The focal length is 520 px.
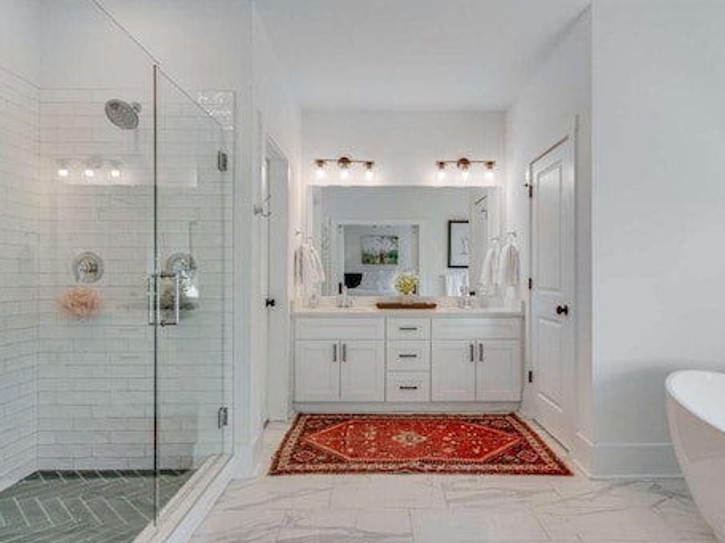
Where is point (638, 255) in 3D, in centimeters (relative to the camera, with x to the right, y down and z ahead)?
(150, -9, 276)

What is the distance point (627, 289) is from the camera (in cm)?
276

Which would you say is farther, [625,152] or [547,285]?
[547,285]

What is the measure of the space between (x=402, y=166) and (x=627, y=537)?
3377mm

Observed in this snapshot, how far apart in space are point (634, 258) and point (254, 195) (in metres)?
2.14

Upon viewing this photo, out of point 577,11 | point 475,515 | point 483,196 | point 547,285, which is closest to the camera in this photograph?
point 475,515

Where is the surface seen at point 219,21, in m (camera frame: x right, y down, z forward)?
(-0.78, -1.37, 2.92)

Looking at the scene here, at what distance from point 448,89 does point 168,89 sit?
7.27 ft

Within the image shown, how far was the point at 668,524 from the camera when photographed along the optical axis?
2.27m

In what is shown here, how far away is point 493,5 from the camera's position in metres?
2.82

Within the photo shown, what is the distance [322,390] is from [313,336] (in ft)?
1.41

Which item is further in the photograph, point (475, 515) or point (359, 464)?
point (359, 464)

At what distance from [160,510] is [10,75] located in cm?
211

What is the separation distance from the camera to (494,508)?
247cm

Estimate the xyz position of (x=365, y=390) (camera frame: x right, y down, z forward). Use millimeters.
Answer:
(32, 944, 4143)

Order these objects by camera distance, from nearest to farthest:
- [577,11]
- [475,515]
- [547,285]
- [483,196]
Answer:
1. [475,515]
2. [577,11]
3. [547,285]
4. [483,196]

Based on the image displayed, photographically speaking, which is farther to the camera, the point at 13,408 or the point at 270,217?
the point at 270,217

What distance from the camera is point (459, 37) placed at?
321 centimetres

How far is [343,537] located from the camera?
7.37 feet

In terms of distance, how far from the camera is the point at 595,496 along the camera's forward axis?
2.58 meters

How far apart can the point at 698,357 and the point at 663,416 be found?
38 centimetres

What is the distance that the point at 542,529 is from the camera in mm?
2262

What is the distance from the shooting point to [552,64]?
3.38 metres
